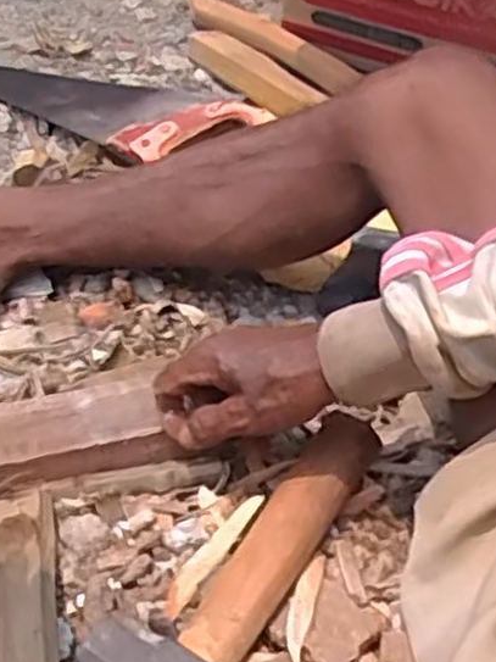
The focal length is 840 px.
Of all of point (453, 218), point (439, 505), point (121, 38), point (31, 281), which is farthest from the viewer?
point (121, 38)

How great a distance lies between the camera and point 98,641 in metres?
0.465

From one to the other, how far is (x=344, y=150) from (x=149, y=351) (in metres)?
0.221

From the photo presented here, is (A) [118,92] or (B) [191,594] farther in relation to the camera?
(A) [118,92]

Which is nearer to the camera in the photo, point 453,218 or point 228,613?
point 228,613

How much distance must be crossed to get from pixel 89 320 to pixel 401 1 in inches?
22.98

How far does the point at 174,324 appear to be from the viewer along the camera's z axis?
0.703m

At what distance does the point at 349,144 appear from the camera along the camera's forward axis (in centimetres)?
63.2

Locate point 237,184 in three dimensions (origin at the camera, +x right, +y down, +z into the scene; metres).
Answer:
(-0.009, -0.116, 0.659)

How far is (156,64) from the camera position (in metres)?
1.045

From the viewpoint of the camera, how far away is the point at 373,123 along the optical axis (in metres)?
0.618

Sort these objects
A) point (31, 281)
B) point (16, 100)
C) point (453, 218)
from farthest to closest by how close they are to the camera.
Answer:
point (16, 100) > point (31, 281) > point (453, 218)

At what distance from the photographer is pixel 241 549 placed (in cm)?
52.1

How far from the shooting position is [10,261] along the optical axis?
0.674 m

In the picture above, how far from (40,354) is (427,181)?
314 mm

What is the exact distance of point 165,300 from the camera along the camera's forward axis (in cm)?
71.3

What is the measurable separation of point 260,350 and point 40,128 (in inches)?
19.77

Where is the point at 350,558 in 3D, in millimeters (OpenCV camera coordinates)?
(62, 141, 550)

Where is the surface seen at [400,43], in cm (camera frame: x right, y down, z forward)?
(18.3, -35.0, 102.6)

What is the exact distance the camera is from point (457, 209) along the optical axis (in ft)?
1.897

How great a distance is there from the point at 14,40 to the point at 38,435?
677mm

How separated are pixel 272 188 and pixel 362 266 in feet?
0.483

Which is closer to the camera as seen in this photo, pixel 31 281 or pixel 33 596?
pixel 33 596
